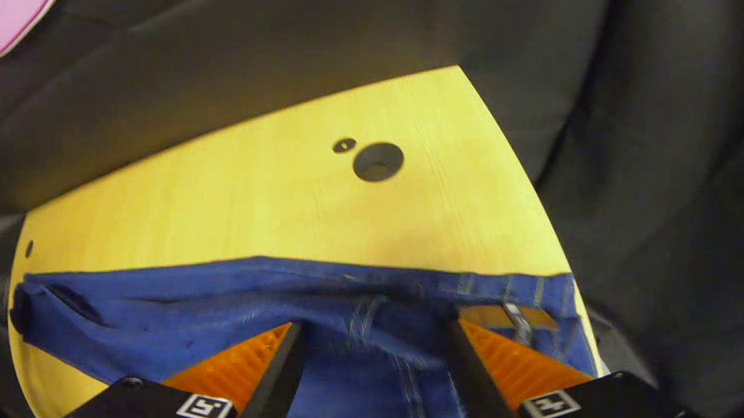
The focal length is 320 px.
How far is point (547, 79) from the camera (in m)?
0.398
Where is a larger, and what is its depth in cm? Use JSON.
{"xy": [378, 161], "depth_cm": 32.6}
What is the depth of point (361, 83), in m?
0.378
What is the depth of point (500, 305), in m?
0.206
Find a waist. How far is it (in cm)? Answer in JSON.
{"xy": [427, 299], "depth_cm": 22.7}
